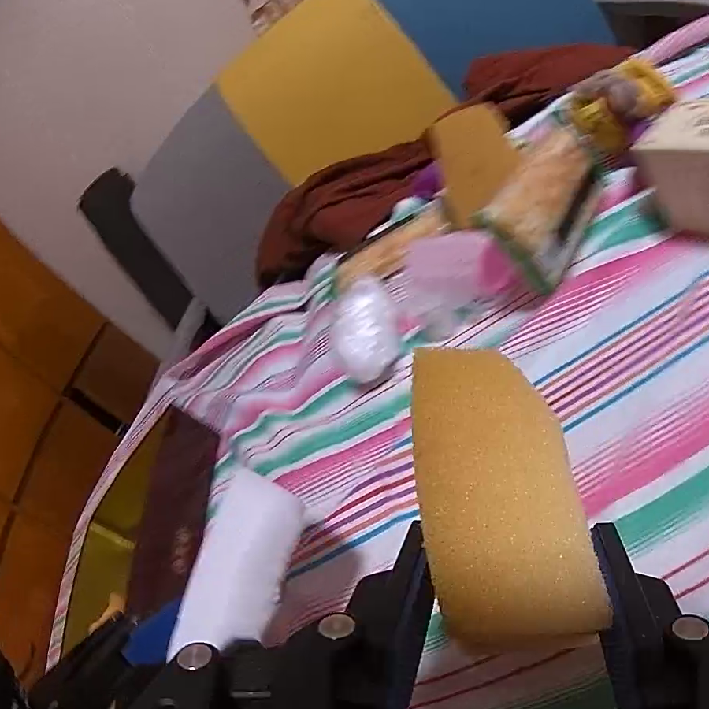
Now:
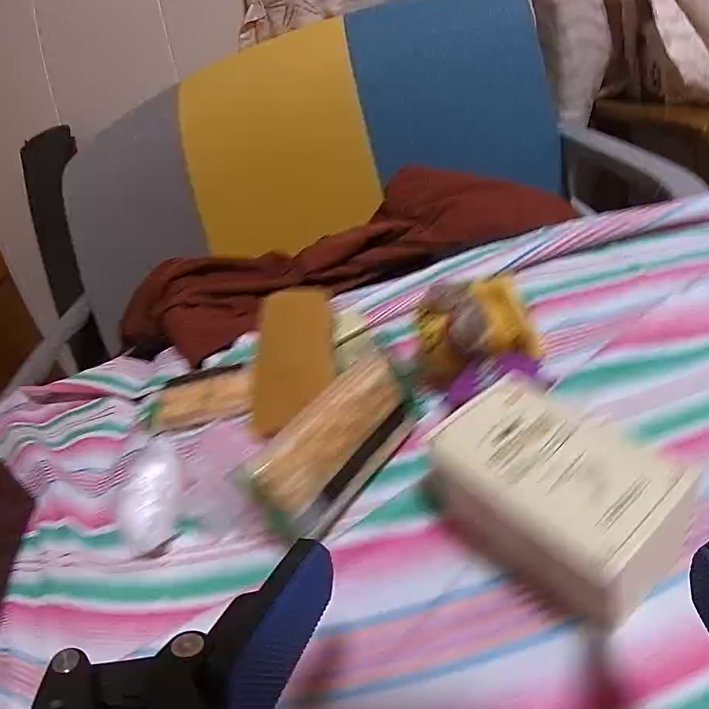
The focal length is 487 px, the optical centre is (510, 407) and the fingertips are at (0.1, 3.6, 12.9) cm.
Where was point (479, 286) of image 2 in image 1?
[617, 70]
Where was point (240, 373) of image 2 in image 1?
[415, 220]
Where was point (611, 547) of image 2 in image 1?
out of view
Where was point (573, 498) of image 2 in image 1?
out of view
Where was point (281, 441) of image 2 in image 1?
[503, 195]
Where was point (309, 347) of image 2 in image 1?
[491, 144]
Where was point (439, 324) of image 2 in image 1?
[596, 106]
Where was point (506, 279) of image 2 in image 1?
[637, 62]
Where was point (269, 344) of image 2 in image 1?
[453, 155]
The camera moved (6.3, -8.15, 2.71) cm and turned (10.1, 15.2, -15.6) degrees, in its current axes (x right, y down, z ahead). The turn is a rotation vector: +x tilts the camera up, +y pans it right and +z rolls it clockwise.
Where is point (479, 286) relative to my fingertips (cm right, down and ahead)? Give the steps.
Match in image 1: (617, 70)
Lens distortion: too large to triangulate
Depth by eye ≈ 26.8 cm
Right of the camera = (x − centre x) × depth ÷ focal length = (479 − 510) × 26.8 ÷ 487 = -1.7 cm
Down from the camera = (y − centre y) × depth ÷ focal length = (286 − 407) × 26.8 ÷ 487 = -6.7 cm
From the fingertips = (right, down, depth) − fingertips = (-1.7, -6.7, 26.8) − (0.1, 3.6, 12.9) = (-1.8, -10.3, 13.9) cm
Would the fingertips close on that exact spot? no
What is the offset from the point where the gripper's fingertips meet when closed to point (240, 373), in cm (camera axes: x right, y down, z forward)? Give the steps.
Match in image 1: (415, 220)
Lens distortion: too large to triangulate
Depth by eye ≈ 30.4 cm
Right of the camera ≈ -18.9 cm
Down from the camera ≈ -2.4 cm
From the fingertips = (right, down, depth) − fingertips = (-18.9, -2.4, 30.4) − (0.1, 3.6, 12.9) = (-19.0, -6.0, 17.5) cm
Would the fingertips close on that exact spot? no
